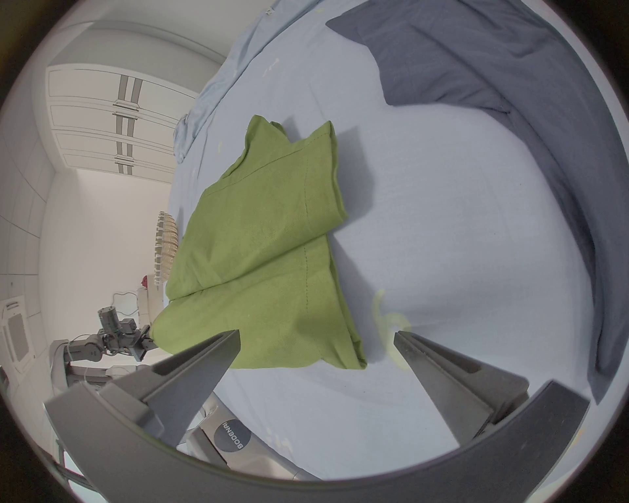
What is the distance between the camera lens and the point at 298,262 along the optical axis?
5.07 inches

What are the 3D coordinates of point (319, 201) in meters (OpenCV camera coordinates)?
(0.004, -0.032, 0.106)

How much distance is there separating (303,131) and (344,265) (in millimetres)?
138

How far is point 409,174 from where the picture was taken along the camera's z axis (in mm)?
89

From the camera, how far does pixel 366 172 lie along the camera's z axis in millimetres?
107

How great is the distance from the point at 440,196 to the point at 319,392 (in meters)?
0.168

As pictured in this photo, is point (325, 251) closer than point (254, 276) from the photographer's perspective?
Yes

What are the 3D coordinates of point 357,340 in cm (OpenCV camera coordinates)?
(2.7, 5.5, 9.7)

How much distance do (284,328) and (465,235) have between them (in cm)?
12.9

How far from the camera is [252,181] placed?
152 millimetres

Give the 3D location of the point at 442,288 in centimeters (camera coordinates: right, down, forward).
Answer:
(6.8, 2.0, 7.6)

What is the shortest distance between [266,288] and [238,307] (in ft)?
0.155

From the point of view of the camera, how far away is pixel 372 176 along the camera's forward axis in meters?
0.104

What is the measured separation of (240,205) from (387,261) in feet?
0.461

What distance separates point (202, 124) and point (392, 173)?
832 mm

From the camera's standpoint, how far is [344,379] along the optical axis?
0.348 feet

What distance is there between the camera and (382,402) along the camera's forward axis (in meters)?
0.087

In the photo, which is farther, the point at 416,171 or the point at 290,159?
the point at 290,159

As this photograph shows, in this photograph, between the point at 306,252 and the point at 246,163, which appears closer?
the point at 306,252

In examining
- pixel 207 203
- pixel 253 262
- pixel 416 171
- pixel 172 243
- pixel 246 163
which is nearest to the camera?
pixel 416 171

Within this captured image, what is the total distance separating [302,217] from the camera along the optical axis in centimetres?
11.2

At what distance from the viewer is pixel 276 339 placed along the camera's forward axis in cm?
12.0

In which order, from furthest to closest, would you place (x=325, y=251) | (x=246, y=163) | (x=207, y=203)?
(x=207, y=203) > (x=246, y=163) > (x=325, y=251)
